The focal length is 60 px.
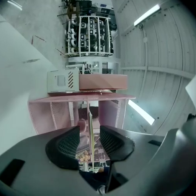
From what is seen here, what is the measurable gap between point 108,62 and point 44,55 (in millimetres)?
2694

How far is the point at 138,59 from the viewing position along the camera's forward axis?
1848 millimetres

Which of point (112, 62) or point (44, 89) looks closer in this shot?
point (44, 89)

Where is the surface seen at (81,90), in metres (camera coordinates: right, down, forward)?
(-0.060, -0.029, 0.203)

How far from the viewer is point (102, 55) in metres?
2.44

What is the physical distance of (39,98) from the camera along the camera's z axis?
123 mm

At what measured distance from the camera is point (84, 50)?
198.5cm

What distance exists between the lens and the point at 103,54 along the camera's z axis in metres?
2.26

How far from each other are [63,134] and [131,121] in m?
2.73

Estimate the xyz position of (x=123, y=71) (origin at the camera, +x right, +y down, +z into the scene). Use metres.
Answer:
(1.381, -1.447, 2.894)

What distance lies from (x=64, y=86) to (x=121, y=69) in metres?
3.32

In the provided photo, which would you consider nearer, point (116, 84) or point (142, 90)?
point (116, 84)

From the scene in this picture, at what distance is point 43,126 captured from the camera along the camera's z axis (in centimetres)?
13.0

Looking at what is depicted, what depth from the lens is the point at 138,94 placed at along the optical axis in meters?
2.10

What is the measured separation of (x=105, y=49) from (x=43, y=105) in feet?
10.29

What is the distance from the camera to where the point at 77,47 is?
73.46 inches

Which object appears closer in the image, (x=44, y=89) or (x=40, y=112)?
(x=40, y=112)

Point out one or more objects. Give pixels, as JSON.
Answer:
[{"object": "organizer", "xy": [59, 110]}]
